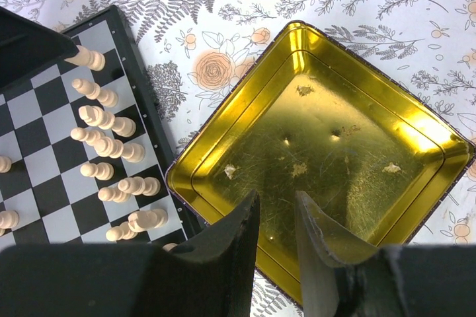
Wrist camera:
With respect to the gripper tips, the lateral displacement of the board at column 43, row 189 is 22.7 centimetres to the left.
The gripper's remaining advance to be level with the shiny gold tin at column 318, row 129 is 10.9 centimetres.
For alignment with the shiny gold tin, the direction of travel is right.
The sideways correction needed to align the end effector with the tan pawn at column 110, row 194 is 14.2 centimetres to the left.
The approach depth from the fingertips to the board is about 7.3 centimetres.
